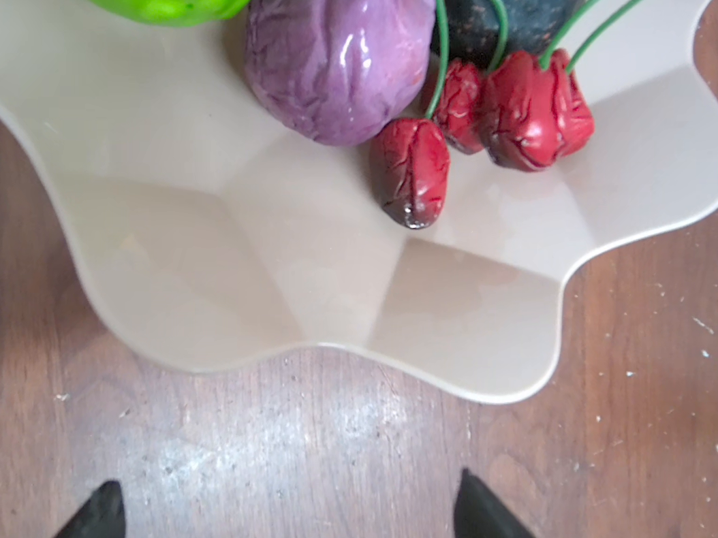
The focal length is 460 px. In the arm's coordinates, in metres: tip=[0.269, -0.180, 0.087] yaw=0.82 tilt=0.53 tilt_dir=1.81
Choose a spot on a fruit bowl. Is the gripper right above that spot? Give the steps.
Fruit bowl: pixel (288, 295)
Where the gripper would land: (226, 376)
Gap right in the picture ≈ 0.009 m
Gap up in the picture ≈ 0.034 m
Picture right, in the arm's axes = (cos(yaw), sin(yaw)) = (cos(0.82), sin(0.82)) = (0.682, 0.731)
Picture up, in the arm's axes = (-sin(yaw), cos(yaw)) = (-0.731, 0.682)
Move = gap right × picture right + gap up × picture up = 0.009 × (0.682, 0.731) + 0.034 × (-0.731, 0.682) = (-0.019, 0.030) m
New position = tip + move = (0.269, -0.180) + (-0.019, 0.030) = (0.250, -0.150) m
Length of the move = √((-0.019)² + 0.030²) = 0.036 m
Lined up (within 0.02 m)? 0.036 ≥ 0.02, so no
